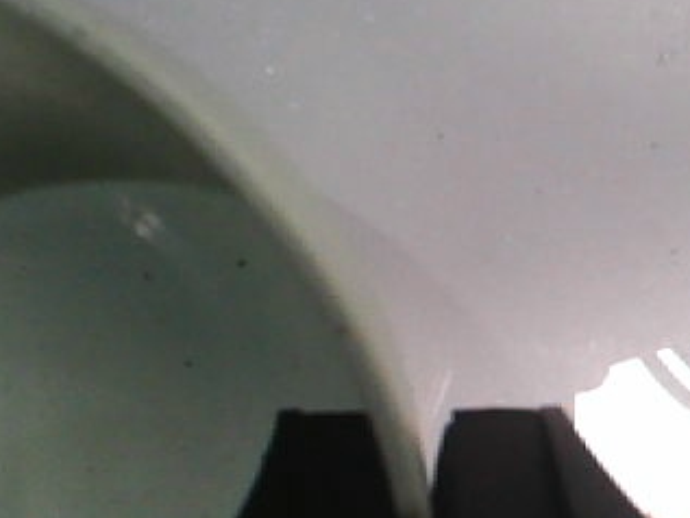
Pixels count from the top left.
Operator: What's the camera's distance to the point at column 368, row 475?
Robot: about 3.9 inches
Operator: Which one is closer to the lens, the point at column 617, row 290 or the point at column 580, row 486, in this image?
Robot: the point at column 580, row 486
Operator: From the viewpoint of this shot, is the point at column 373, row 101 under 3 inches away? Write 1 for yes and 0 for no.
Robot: 0
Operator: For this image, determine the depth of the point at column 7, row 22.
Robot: about 5.9 inches
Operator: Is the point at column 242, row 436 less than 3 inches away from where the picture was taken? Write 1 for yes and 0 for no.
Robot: 0
